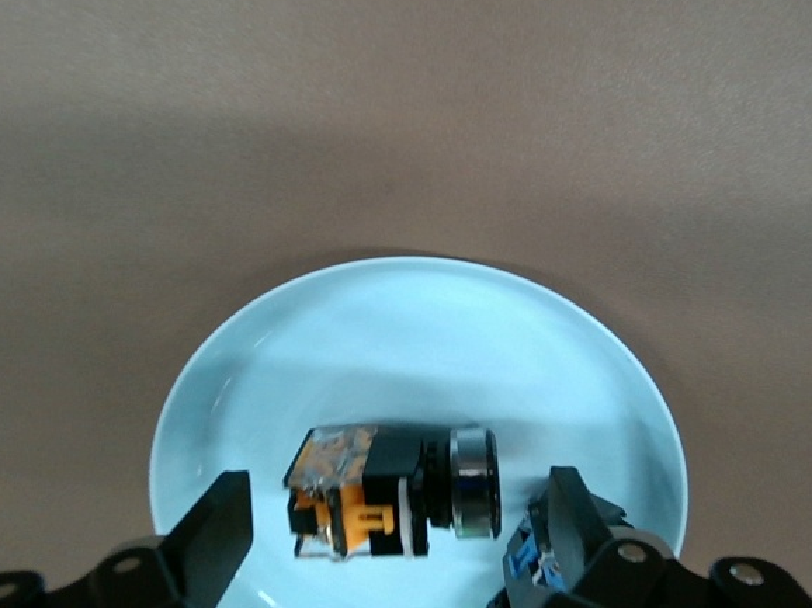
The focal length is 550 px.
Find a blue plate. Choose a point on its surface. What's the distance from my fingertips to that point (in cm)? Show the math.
Where the fingertips would meet: pixel (402, 482), depth ≈ 16.4 cm
Blue plate: pixel (424, 340), depth ≈ 18.9 cm
Ahead = object depth - fingertip depth = 18.9 - 16.4 = 2.5 cm
Right of the fingertips ≈ 0.6 cm
Down from the fingertips ≈ -4.0 cm
Distance = sqrt(ahead^2 + right^2 + down^2) = sqrt(2.5^2 + 0.6^2 + (-4.0)^2) = 4.8 cm
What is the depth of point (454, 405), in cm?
19.5
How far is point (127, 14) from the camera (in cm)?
16.8
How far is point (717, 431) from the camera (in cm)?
19.7
